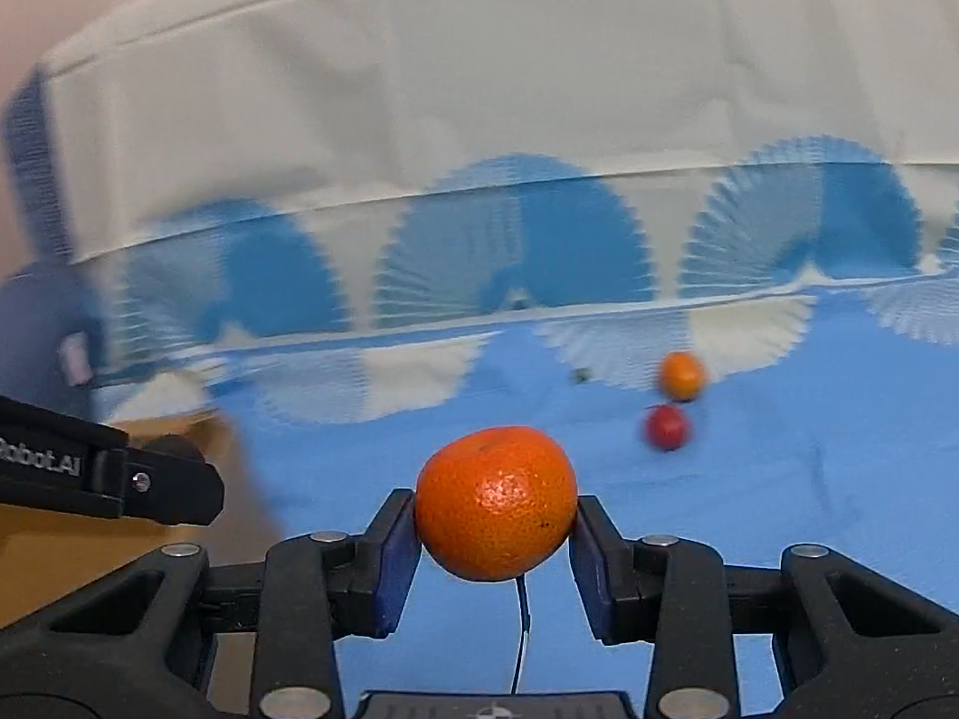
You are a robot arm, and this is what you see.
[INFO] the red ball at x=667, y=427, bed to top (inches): 0.6
